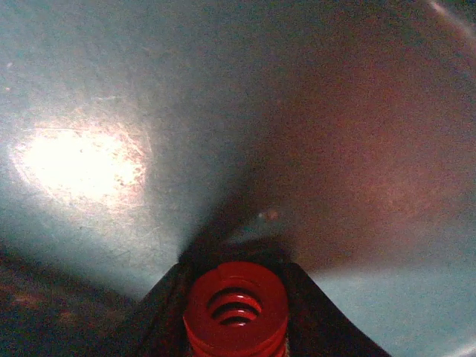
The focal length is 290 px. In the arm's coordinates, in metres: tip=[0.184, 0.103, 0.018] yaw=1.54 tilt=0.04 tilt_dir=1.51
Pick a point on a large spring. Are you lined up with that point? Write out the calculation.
Large spring: pixel (236, 305)
Spot straight below the gripper: (238, 276)
Gap right in the image: about -0.001 m
Gap up in the image: about -0.002 m
Image right, in the arm's axes = (cos(yaw), sin(yaw)) = (cos(1.54), sin(1.54)) = (0.031, 1.000)
Image up, in the arm's axes = (-sin(yaw), cos(yaw)) = (-1.000, 0.031)
Move = gap right * image right + gap up * image up = -0.001 * (0.031, 1.000) + (-0.002) * (-1.000, 0.031) = (0.002, -0.001) m
Target = tip + move = (0.184, 0.103) + (0.002, -0.001) = (0.186, 0.102) m
Distance to move = sqrt(0.002^2 + (-0.001)^2) = 0.002 m
Lined up (within 0.02 m)? 0.002 < 0.02, so yes
